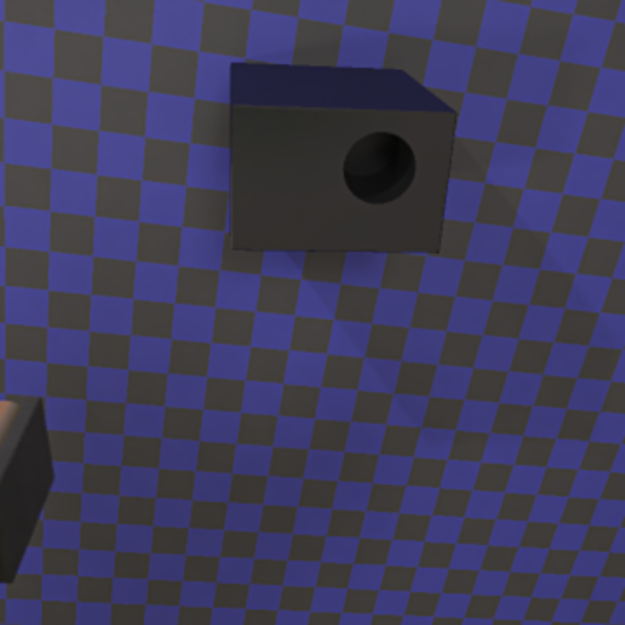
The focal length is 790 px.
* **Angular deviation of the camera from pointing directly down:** 26 degrees
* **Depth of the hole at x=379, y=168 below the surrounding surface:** 3.0 cm
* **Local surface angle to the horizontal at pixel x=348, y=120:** 1 degree
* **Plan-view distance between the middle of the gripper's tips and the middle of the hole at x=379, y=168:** 2.6 cm
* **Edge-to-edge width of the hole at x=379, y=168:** 2.1 cm
